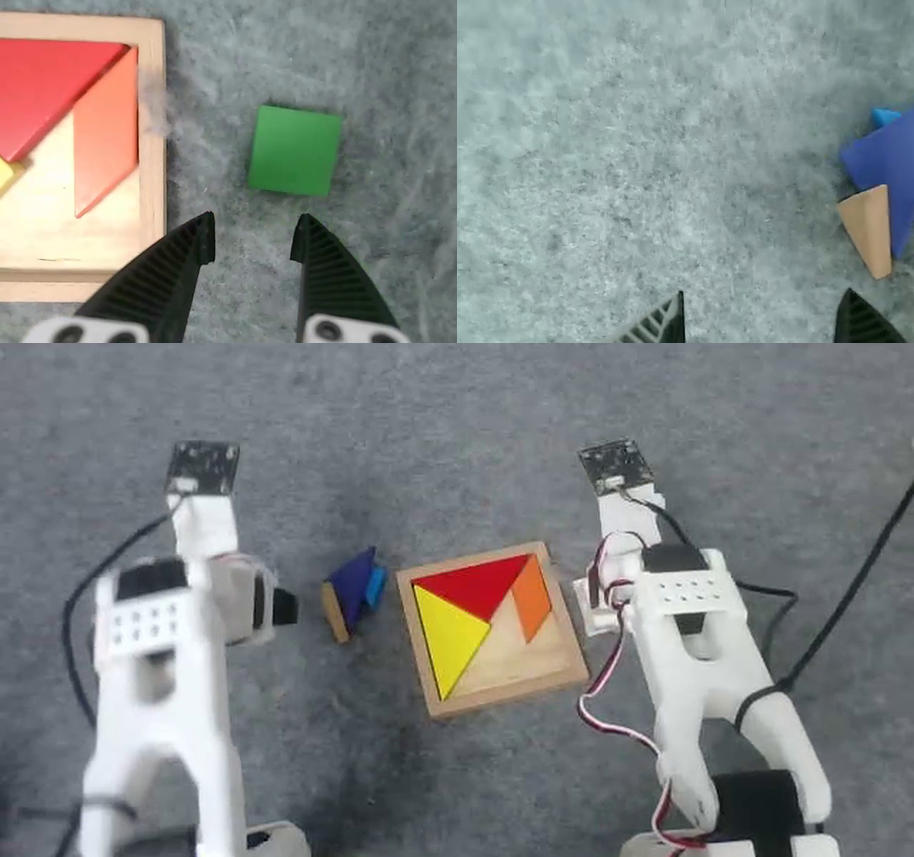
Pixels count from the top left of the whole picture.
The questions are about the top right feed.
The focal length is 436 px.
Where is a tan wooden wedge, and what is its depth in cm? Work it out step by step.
Pixel: (868, 226)
Endpoints: (848, 233), (889, 231)
Span in the image = √((889 - 848)² + (233 - 231)²) = 41 px
Physical span ≈ 1.6 cm
Depth = focal length · physical span / span in the image = 436 · 1.6 / 41 = 17.0 cm
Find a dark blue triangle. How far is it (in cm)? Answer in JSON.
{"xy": [900, 158], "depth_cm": 15.3}
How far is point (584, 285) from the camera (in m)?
0.17
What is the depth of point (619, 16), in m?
0.17
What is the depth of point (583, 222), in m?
0.17
